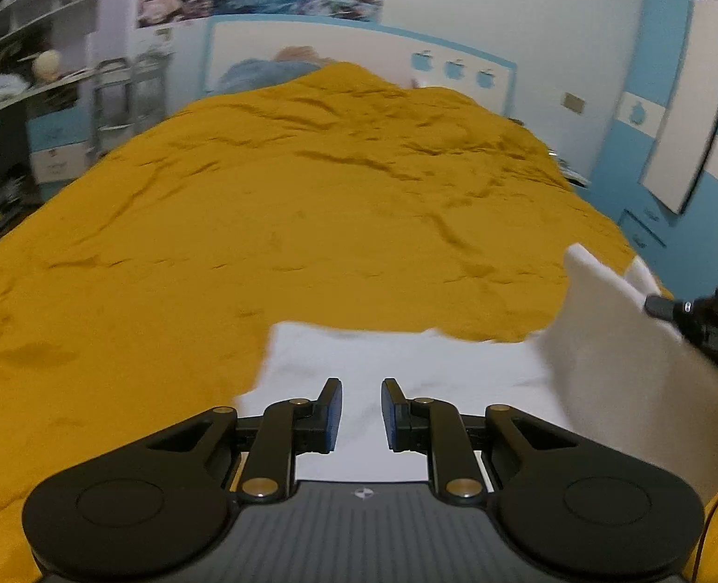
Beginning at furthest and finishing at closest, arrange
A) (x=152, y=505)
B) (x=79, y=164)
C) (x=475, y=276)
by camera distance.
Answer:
(x=79, y=164) > (x=475, y=276) > (x=152, y=505)

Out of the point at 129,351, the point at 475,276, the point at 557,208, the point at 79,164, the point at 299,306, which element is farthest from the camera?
the point at 79,164

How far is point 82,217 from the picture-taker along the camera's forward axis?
1.443 ft

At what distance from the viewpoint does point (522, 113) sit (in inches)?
63.17

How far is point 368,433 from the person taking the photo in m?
0.272

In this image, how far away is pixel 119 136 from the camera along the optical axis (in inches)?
46.55

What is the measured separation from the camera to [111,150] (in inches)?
47.64

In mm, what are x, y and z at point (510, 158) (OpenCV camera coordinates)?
(556, -494, 1124)

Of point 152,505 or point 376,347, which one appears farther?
point 376,347

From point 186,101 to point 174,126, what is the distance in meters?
1.089

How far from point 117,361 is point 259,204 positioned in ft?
1.212

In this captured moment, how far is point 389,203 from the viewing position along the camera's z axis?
2.133 ft

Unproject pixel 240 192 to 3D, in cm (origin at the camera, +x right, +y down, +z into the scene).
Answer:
(-21.6, -18.2, 59.2)

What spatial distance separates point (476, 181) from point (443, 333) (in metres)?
0.583

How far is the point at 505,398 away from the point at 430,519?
28.8 cm

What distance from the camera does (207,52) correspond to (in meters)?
1.323

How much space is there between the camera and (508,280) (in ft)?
1.627

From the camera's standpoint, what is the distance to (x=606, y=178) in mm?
1669

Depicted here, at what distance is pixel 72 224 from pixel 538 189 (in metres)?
1.165

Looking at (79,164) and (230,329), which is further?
(79,164)

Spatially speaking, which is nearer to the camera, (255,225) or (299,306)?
(299,306)

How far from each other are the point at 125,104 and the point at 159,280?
1.588m

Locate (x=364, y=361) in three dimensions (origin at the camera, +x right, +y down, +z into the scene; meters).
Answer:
(0.005, 0.068, 0.329)
